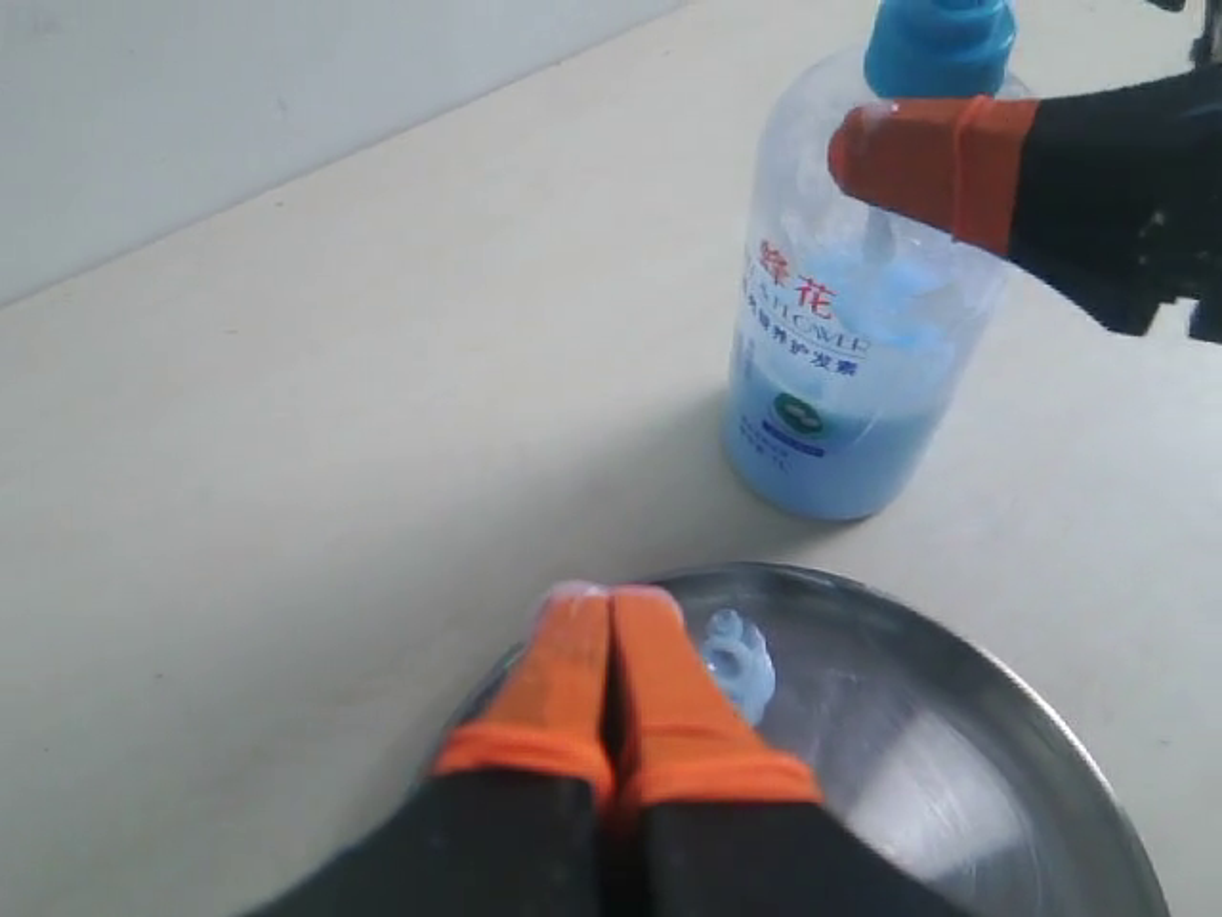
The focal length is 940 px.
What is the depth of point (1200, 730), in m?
0.347
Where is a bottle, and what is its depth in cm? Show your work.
Pixel: (867, 306)
Endpoints: (746, 238), (1004, 271)
Apparent size = √((1004 − 746)² + (271 − 238)²) = 260 px
True size ≈ 7.2 cm
Depth = focal length × true size ÷ apparent size = 940 × 7.2 ÷ 260 = 26.0 cm
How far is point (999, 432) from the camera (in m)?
0.416
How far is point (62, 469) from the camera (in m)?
0.432
